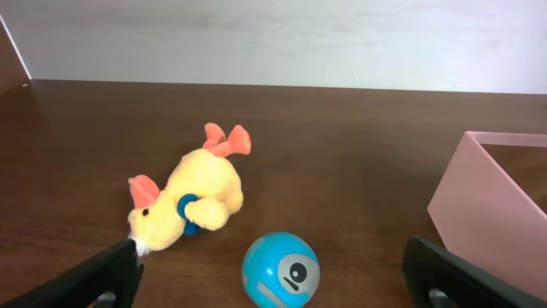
Operator: Treating the picture as a map oriented with north at the top, which is further south: the blue ball or the yellow plush duck?
Robot: the blue ball
Operator: To drag a selection box from the center of the yellow plush duck to the center of the blue ball in top-origin pixel coordinates, would the y displacement be positive or negative?
Robot: positive
Operator: To nudge the yellow plush duck with the gripper, which way should the gripper head, left or right, from the camera's view?
Robot: left
Operator: If the gripper's shell got scuffed by the yellow plush duck, which side, right or left in the camera's view, would the scuff most likely be on?
Robot: left
